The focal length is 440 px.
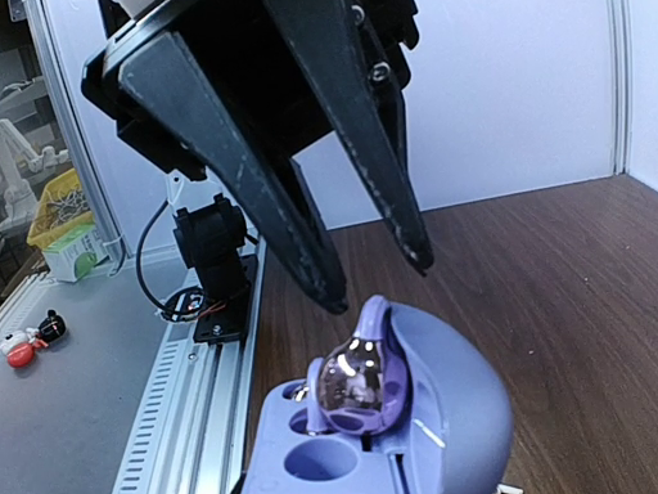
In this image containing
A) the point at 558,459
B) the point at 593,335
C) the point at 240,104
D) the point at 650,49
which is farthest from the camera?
the point at 650,49

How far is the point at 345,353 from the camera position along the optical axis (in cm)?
8.0

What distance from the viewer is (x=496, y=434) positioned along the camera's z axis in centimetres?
6.8

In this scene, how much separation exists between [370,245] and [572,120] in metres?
0.472

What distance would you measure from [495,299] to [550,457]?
8.69 inches

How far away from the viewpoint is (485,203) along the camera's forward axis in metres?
0.702

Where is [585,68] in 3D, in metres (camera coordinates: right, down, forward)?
(0.481, -0.335, 0.674)

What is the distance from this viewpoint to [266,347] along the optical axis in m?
0.485

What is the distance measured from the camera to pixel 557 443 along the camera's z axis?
0.300 m

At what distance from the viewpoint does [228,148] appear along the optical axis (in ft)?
0.285

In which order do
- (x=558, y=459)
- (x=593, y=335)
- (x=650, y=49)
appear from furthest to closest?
(x=650, y=49) → (x=593, y=335) → (x=558, y=459)

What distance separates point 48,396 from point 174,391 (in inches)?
7.69

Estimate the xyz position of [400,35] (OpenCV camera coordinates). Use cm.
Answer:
(2.5, -7.5, 14.0)

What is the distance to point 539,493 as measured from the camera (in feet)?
0.873

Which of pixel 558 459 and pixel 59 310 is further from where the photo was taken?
pixel 59 310

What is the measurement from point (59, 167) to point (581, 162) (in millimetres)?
1334

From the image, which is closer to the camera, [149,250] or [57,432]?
[57,432]

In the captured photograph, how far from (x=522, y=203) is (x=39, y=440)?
77.6 centimetres

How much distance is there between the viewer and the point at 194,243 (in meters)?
0.504

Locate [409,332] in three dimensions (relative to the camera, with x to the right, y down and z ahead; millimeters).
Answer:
(16, 17, 83)

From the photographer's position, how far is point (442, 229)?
2.145 feet

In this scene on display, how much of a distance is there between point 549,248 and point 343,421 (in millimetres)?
562
